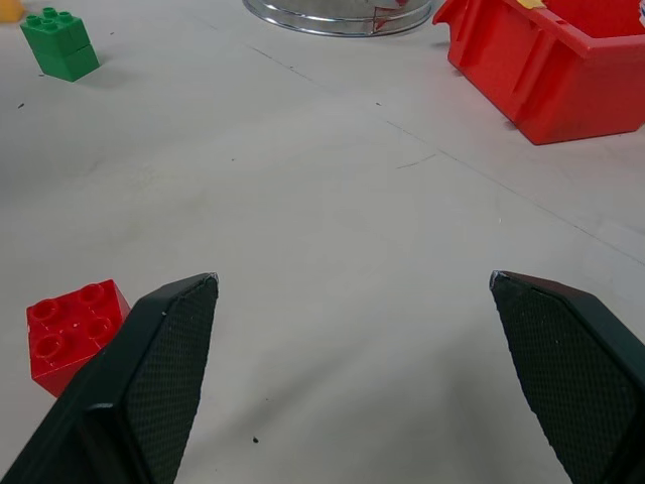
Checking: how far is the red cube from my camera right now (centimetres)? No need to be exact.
Roughly 14 cm.

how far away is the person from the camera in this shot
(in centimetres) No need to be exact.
Person not visible.

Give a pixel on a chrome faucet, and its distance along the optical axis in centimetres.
Chrome faucet not visible.

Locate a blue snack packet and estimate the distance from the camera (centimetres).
Blue snack packet not found.

